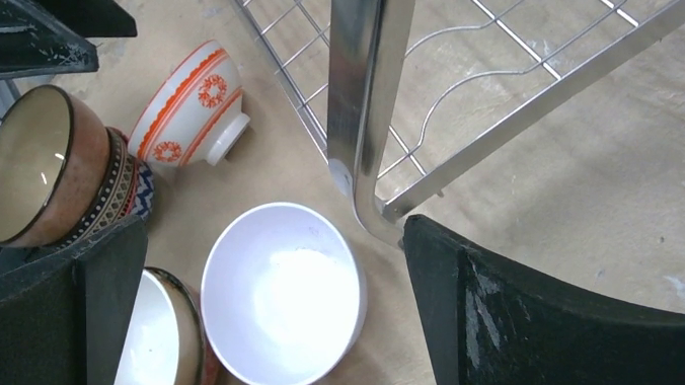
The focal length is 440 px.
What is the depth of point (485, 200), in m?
0.27
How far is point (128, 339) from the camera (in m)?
0.34
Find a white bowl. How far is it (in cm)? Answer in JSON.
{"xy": [285, 284], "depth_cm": 31.6}
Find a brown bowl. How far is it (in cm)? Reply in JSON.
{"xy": [40, 177], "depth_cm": 36.9}
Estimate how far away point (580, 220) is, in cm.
24.0
